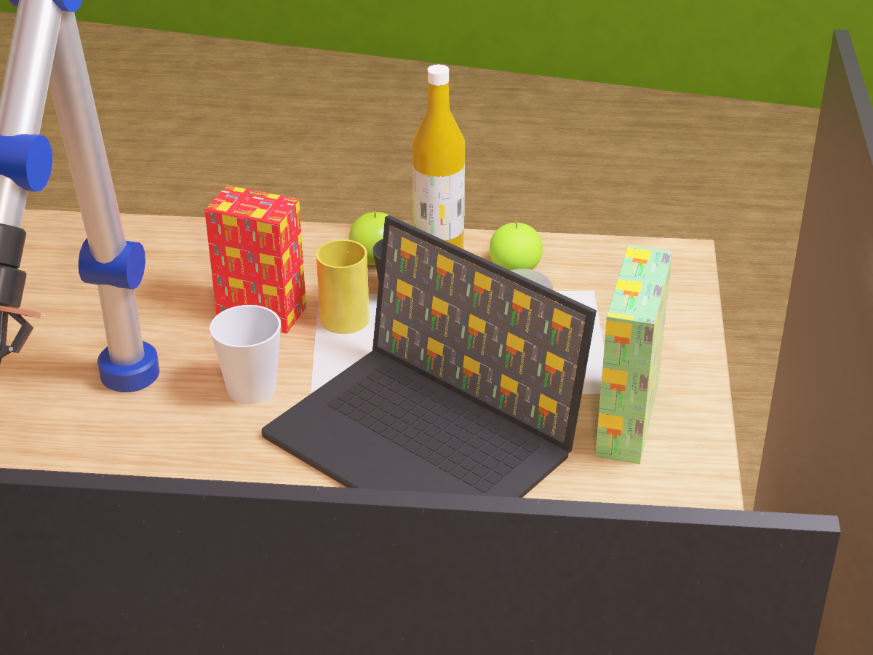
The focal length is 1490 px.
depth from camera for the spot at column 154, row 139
4.26 metres
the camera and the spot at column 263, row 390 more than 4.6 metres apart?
no
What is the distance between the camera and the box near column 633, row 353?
1.78 metres
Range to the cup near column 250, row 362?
1.92 metres
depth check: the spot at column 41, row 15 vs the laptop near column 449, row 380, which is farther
the laptop near column 449, row 380
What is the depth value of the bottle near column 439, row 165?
2.14 metres
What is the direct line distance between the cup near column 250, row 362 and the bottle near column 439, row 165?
0.43 metres
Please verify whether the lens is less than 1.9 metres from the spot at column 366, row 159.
no
